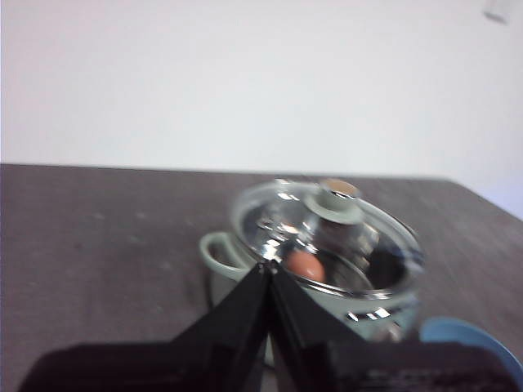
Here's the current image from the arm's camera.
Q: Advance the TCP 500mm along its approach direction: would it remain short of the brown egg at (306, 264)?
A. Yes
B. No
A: B
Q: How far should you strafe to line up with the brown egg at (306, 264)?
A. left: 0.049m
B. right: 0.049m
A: B
